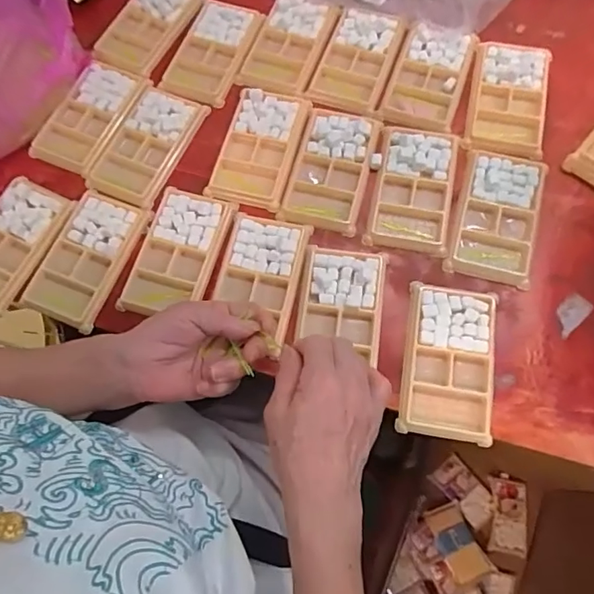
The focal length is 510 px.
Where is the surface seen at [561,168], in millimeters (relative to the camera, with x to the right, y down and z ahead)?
(272, -132, 520)

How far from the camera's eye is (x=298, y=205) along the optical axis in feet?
1.704

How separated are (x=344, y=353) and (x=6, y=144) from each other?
0.446 meters

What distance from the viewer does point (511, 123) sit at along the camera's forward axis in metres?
0.535

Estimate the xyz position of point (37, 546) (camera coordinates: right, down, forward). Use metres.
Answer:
(-0.128, 0.123, 0.250)

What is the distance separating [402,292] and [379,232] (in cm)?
6.4

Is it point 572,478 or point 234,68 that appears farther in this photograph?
point 572,478

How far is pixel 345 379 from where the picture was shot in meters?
0.352

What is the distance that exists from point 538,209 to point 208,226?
1.076 ft

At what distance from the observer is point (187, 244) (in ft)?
1.664

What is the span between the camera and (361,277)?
18.90 inches

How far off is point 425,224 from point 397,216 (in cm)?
2.8

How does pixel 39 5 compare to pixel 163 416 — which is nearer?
pixel 163 416

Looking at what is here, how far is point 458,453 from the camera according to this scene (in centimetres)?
105.9

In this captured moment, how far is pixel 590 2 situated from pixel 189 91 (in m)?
0.492

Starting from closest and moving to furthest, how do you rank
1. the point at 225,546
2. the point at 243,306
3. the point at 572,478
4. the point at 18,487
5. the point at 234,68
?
the point at 18,487 < the point at 225,546 < the point at 243,306 < the point at 234,68 < the point at 572,478

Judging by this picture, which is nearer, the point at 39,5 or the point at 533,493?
the point at 39,5

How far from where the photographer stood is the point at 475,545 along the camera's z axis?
0.953 meters

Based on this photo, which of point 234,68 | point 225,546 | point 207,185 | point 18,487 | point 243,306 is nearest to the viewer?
point 18,487

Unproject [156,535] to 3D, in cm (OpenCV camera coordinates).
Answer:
(-7.7, 13.0, 27.6)

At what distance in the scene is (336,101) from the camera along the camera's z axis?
55.6 centimetres

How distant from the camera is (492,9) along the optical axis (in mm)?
566

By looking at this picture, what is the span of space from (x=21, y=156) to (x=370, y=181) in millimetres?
384
